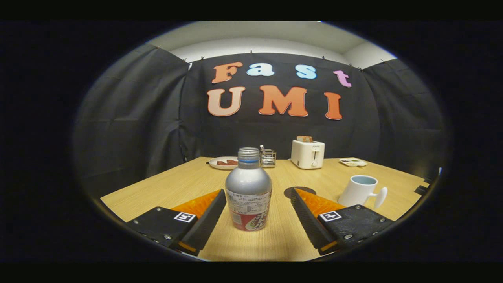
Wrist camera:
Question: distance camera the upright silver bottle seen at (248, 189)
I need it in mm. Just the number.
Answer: 169

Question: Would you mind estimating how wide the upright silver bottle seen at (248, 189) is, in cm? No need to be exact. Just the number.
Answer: 7

